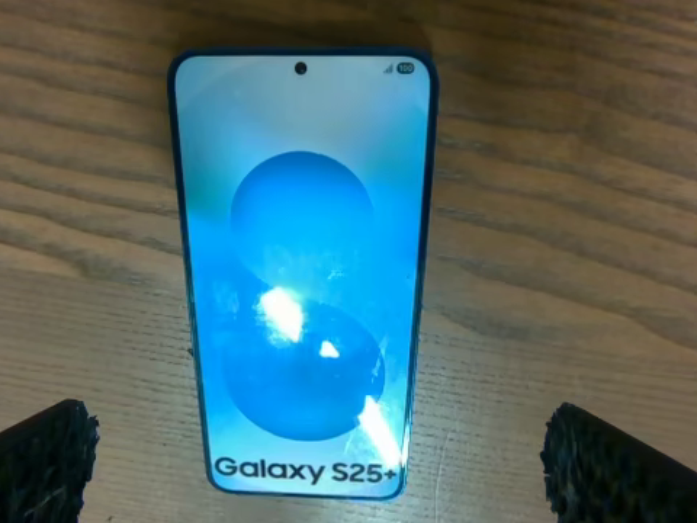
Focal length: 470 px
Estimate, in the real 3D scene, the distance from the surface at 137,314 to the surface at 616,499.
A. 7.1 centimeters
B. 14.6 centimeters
B
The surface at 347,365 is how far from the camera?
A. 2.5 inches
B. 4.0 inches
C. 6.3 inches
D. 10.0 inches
C
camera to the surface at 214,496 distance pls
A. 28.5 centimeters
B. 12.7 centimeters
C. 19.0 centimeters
C
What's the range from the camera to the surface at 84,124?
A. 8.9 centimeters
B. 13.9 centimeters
B
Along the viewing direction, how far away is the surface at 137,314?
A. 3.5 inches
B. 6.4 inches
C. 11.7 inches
B
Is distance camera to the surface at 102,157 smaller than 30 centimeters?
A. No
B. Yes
B
